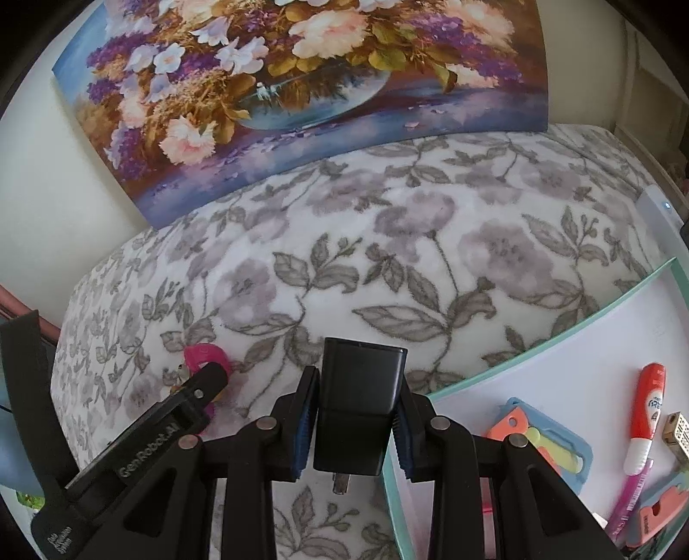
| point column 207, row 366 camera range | 0.15 m |
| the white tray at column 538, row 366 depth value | 0.13 m |
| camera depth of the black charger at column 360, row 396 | 0.09 m |
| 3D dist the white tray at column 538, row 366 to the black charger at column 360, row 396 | 0.12 m |
